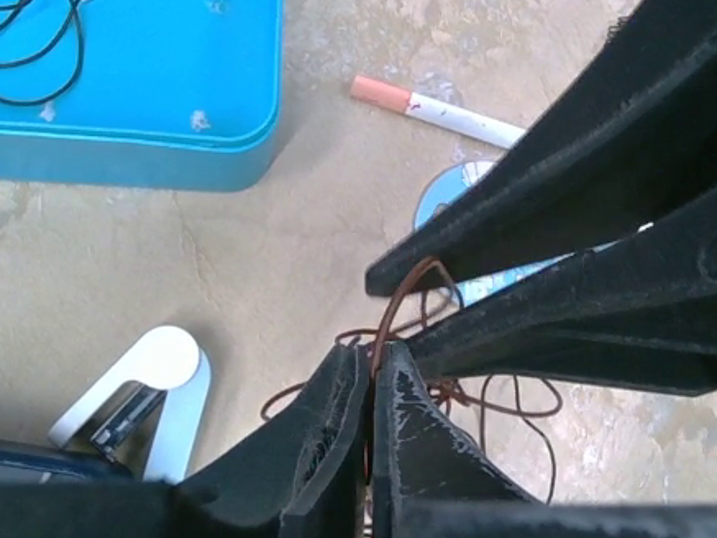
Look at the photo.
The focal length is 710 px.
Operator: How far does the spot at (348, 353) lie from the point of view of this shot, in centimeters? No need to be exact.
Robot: 14 centimeters
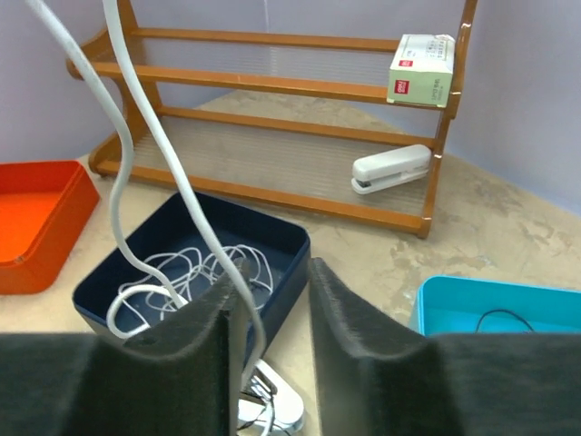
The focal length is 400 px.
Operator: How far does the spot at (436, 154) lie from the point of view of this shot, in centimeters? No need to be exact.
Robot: 50 centimeters
